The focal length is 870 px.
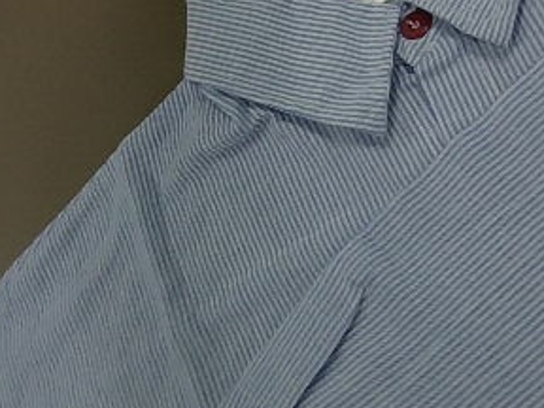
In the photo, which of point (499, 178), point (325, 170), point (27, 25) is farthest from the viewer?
point (27, 25)

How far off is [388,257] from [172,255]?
10.2 cm

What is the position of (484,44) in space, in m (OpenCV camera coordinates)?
(0.079, -0.060, 0.319)

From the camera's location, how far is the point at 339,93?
343 millimetres

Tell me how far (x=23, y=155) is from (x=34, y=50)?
56 millimetres

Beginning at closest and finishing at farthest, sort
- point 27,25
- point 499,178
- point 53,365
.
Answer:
point 499,178
point 53,365
point 27,25

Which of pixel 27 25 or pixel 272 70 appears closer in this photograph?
pixel 272 70

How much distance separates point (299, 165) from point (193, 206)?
0.05m

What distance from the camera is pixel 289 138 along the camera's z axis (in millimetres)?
355

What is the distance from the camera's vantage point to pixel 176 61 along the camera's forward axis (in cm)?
40.2

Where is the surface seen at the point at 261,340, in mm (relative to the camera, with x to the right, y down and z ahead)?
(-4, 53, 345)

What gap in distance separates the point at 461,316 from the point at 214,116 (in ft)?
0.46

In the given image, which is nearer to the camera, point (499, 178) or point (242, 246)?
point (499, 178)

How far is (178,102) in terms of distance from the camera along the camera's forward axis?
15.48 inches

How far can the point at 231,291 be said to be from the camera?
354 mm

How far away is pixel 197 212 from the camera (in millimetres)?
375

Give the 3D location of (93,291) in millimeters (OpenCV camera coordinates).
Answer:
(-78, 39, 395)

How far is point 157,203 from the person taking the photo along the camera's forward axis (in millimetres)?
387

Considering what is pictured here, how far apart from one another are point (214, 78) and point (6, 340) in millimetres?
159

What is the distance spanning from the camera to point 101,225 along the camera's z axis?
403 mm

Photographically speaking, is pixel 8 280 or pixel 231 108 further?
pixel 8 280

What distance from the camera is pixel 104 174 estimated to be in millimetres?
407

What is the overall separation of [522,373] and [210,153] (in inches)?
6.32
